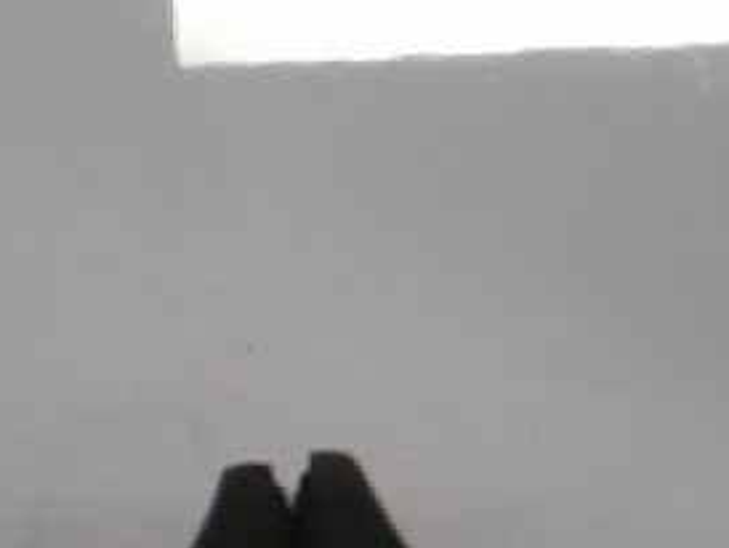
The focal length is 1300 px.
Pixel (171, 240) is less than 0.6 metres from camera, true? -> yes
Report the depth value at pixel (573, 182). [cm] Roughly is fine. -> about 27 centimetres
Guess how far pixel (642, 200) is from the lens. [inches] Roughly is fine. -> about 11 inches
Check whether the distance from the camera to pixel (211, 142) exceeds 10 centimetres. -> yes
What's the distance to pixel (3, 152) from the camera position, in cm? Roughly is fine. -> about 28 centimetres
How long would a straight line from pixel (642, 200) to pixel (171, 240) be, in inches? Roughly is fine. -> about 4 inches
